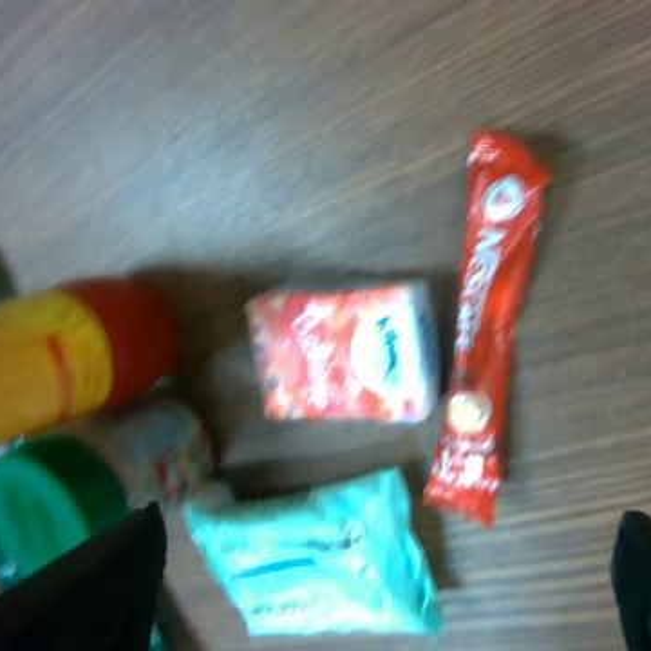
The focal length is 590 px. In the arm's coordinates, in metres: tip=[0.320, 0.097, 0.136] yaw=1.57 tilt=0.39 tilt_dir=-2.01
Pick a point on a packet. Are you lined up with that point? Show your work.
Packet: at (509, 172)
Where the gripper would land: (524, 319)
Offset right in the picture ≈ -0.006 m
Offset up in the picture ≈ 0.056 m
Picture right, in the arm's axes = (cos(yaw), sin(yaw)) = (cos(1.57), sin(1.57)) = (0.001, 1.000)
Picture up, in the arm's axes = (-sin(yaw), cos(yaw)) = (-1.000, 0.001)
Move = offset right * picture right + offset up * picture up = -0.006 * (0.001, 1.000) + 0.056 * (-1.000, 0.001) = (-0.056, -0.006) m
Target = tip + move = (0.320, 0.097) + (-0.056, -0.006) = (0.264, 0.091) m
Length of the move = sqrt((-0.056)^2 + (-0.006)^2) = 0.056 m
Lined up (within 0.02 m)? 0.056 >= 0.02, so no
